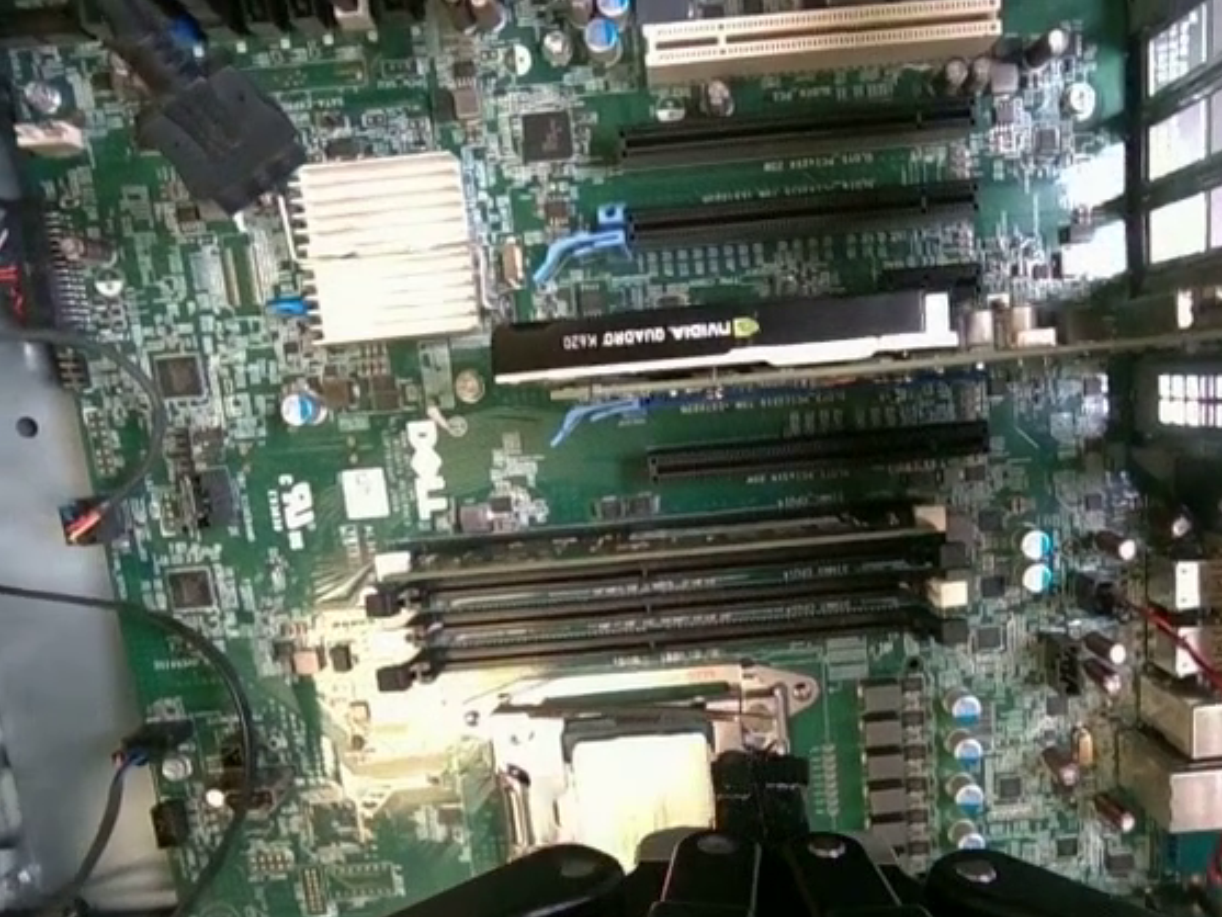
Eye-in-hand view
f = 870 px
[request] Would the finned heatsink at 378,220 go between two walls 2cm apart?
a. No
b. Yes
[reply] a. No
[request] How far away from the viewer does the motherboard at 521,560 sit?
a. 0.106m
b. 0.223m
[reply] b. 0.223m
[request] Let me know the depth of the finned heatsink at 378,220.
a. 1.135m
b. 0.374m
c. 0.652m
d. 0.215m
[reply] d. 0.215m
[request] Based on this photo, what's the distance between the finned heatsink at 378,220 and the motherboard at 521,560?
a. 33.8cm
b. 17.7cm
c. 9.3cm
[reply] c. 9.3cm
